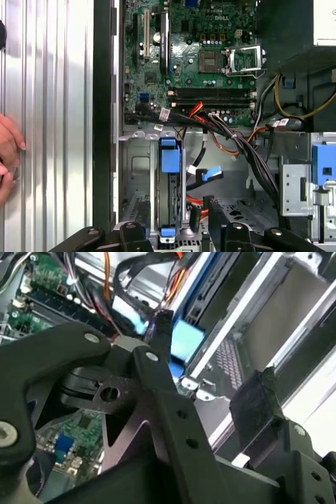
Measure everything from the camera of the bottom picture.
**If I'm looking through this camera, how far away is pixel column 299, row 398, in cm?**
44 cm

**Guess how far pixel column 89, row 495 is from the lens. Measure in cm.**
6 cm

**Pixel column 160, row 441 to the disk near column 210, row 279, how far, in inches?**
7 in

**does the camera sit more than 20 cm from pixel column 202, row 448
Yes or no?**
no

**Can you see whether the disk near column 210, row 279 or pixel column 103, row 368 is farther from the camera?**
the disk near column 210, row 279

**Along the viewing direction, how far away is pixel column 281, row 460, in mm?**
102 mm

